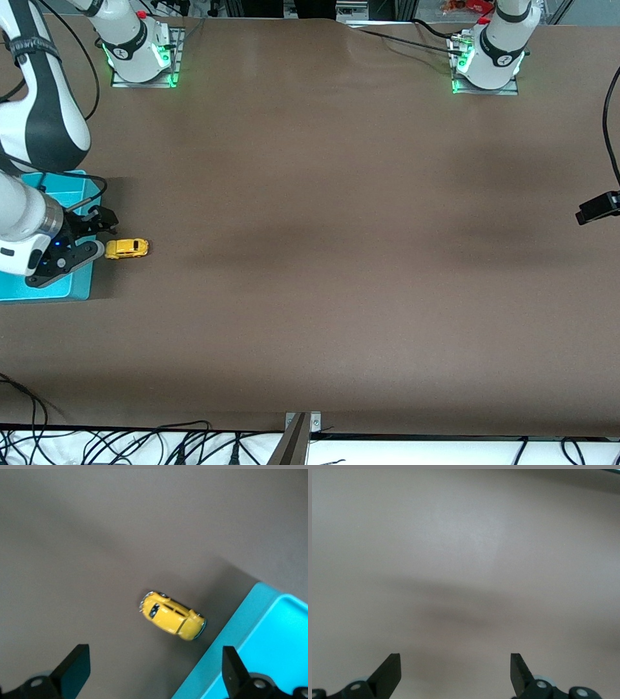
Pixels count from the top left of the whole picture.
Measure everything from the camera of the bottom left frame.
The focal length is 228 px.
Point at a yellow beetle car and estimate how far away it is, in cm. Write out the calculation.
Pixel: (172, 615)
Opposite edges: (142, 600), (201, 632)
Span in pixels = √((201 − 142)² + (632 − 600)²) = 67 px
Real span ≈ 11.1 cm
Distance from the camera = focal length × real span ÷ span in pixels = 228 × 11.1 ÷ 67 = 37.8 cm
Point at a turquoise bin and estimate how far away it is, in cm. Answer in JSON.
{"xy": [288, 649], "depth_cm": 39.9}
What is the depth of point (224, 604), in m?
0.385
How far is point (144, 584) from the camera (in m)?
0.383
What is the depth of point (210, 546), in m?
0.362
